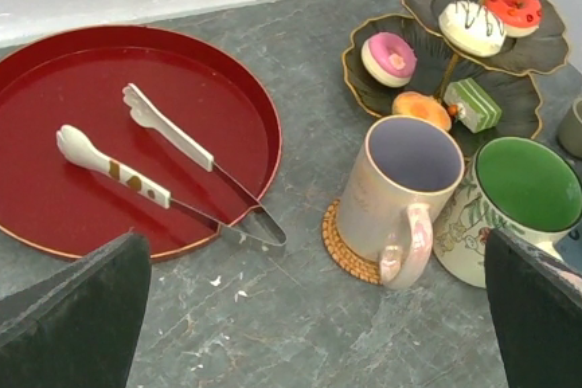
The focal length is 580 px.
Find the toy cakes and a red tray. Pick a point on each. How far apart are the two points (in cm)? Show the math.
Toy cakes: pixel (473, 27), depth ≈ 56.2 cm
Red tray: pixel (12, 145), depth ≈ 54.5 cm
Gap in the image plane ≈ 45.4 cm
Depth gap = 56.2 − 54.5 = 1.7 cm
Total distance = √(gap in the image plane² + depth gap²) = √(45.4² + 1.7²) = 45.4 cm
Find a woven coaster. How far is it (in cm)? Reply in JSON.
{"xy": [342, 253], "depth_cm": 54.5}
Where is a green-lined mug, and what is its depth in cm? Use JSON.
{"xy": [523, 192], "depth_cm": 51.3}
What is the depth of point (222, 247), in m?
0.529
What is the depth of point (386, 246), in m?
0.500
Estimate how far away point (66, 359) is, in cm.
9.9
